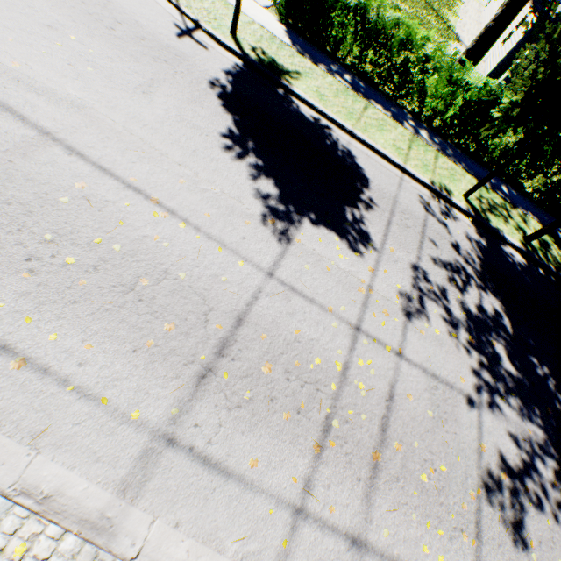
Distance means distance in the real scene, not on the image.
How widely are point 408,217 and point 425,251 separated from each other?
0.97m

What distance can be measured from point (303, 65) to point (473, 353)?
29.4 feet

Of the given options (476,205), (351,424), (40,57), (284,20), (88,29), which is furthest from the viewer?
(284,20)

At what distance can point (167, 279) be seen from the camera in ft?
13.3

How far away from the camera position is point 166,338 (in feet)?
12.1

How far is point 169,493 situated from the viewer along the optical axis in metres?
3.01

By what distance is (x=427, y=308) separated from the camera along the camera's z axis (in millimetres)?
5766

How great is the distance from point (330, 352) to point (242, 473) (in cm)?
205

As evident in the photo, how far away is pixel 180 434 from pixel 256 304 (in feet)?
6.47

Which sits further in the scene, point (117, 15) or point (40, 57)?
point (117, 15)

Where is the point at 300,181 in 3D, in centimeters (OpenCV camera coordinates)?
(43, -217, 612)

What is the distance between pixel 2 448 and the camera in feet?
8.93

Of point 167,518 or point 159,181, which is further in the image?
point 159,181

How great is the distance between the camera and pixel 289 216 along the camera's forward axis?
552 cm

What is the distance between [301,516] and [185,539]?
133 centimetres

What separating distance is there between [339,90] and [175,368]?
9.01 m

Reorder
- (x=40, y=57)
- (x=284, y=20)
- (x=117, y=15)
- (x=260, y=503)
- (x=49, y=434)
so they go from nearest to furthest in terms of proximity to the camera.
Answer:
(x=49, y=434) → (x=260, y=503) → (x=40, y=57) → (x=117, y=15) → (x=284, y=20)

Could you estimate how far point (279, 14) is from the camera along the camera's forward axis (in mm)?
9578

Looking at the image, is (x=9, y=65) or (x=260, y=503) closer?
(x=260, y=503)

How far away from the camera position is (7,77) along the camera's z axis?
15.1 ft

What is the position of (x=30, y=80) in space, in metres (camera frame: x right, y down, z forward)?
(-4.24, -3.39, 4.75)

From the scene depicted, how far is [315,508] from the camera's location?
3.44 m

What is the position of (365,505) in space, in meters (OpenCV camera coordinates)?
(1.10, 2.93, 3.66)
